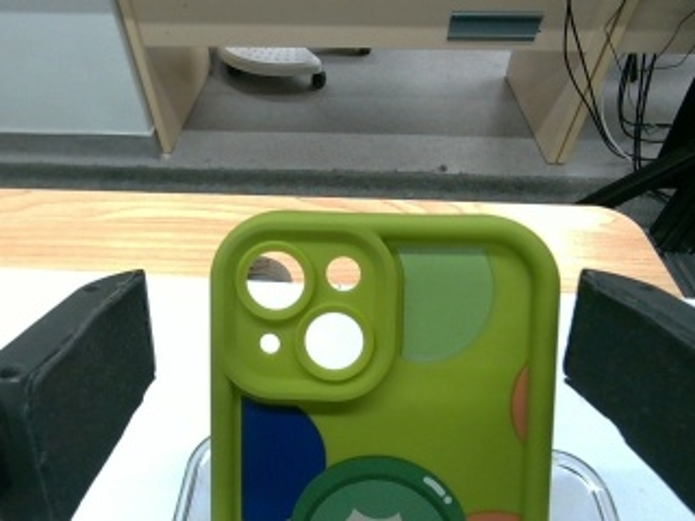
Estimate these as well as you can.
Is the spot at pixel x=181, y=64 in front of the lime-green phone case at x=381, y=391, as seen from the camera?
No

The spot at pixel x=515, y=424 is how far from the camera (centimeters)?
9.7 centimeters from the camera.

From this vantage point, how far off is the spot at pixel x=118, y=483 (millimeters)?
I'd estimate 175 millimeters.

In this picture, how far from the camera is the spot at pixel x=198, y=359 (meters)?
The depth is 0.215 meters.

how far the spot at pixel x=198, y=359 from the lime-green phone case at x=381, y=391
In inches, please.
I get 5.5 inches.

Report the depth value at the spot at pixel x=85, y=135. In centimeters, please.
That's 143.5 centimeters.

